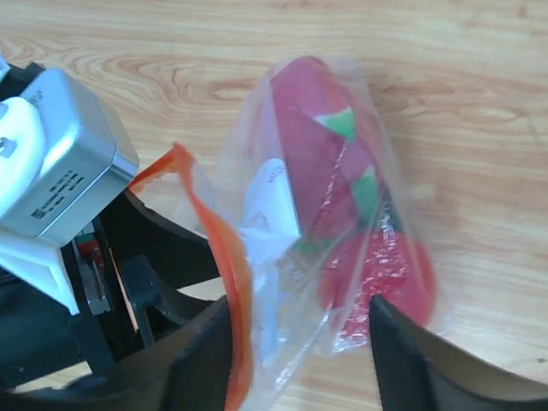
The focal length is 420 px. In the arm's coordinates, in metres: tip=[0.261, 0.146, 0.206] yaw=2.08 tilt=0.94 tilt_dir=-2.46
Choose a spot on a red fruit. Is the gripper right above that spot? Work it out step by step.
Red fruit: at (397, 270)
Spot straight below the gripper: (341, 293)
Offset right in the picture ≈ 0.031 m
Offset up in the picture ≈ 0.013 m
Picture right, in the arm's axes = (cos(yaw), sin(yaw)) = (cos(2.08), sin(2.08)) = (-0.487, 0.873)
Picture up, in the arm's axes = (-sin(yaw), cos(yaw)) = (-0.873, -0.487)
Move = offset right * picture right + offset up * picture up = 0.031 * (-0.487, 0.873) + 0.013 * (-0.873, -0.487) = (-0.026, 0.021) m
Target = tip + move = (0.261, 0.146) + (-0.026, 0.021) = (0.235, 0.167) m
Length of the move = sqrt((-0.026)^2 + 0.021^2) = 0.033 m
Lined up (within 0.02 m)? 0.033 >= 0.02, so no
